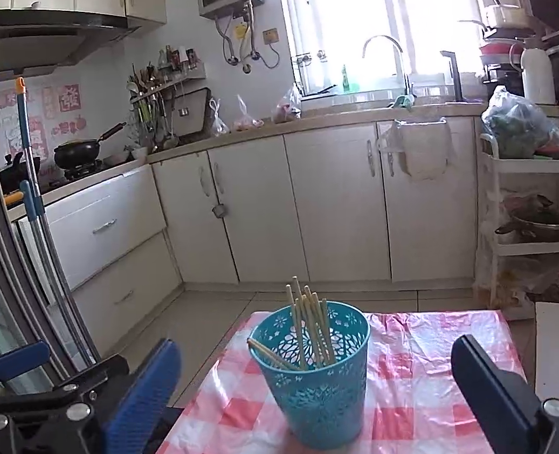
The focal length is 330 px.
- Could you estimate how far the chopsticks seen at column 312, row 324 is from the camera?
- About 15.4 inches.
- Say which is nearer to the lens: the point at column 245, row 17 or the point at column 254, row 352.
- The point at column 254, row 352 sits closer.
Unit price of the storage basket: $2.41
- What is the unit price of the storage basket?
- $2.41
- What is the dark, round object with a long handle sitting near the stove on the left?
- A frying pan or wok
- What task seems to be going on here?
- Probably handling sticks in a container
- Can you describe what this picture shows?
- A kitchen with white cabinets, seen past dark gripper fingers, with a teal container of thin sticks standing on a pink and white checked cloth.
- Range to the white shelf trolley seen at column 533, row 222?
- Estimated at 33.3 inches.
